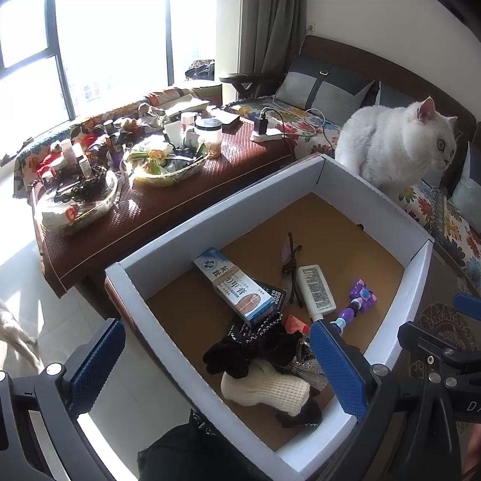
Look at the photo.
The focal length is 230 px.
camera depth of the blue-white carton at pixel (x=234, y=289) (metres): 0.292
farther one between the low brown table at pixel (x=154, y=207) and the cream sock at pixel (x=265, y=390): low brown table
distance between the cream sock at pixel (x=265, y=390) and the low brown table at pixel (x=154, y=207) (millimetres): 496
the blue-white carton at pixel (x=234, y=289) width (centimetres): 4.4
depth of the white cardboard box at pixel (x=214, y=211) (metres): 0.313
